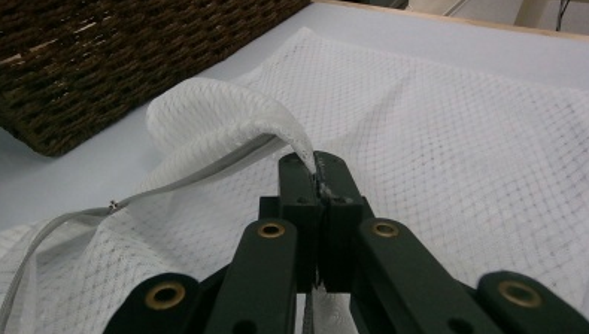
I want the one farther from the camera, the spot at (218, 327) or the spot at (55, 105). The spot at (55, 105).
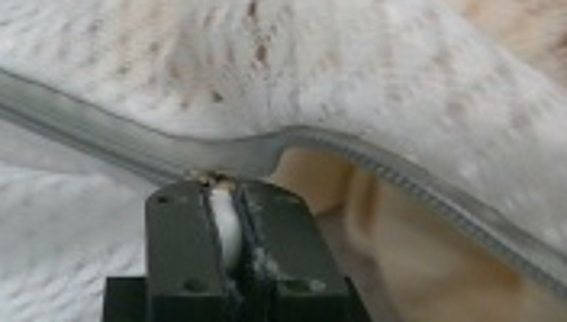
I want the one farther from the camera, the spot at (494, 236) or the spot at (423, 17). The spot at (423, 17).
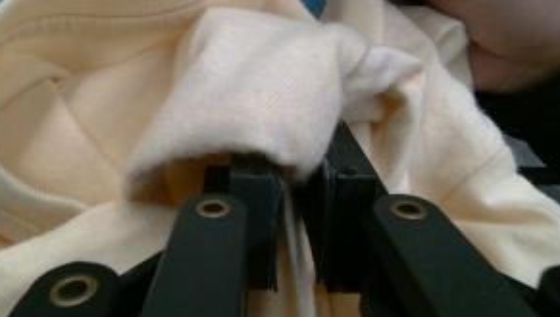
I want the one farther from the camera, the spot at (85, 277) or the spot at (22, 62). The spot at (22, 62).
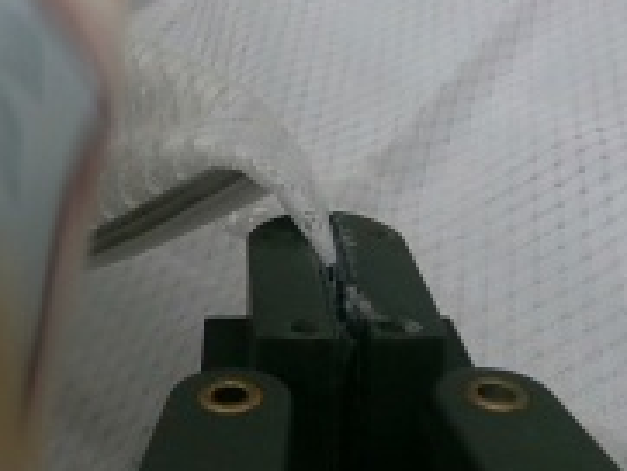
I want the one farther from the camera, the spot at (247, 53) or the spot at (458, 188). The spot at (247, 53).
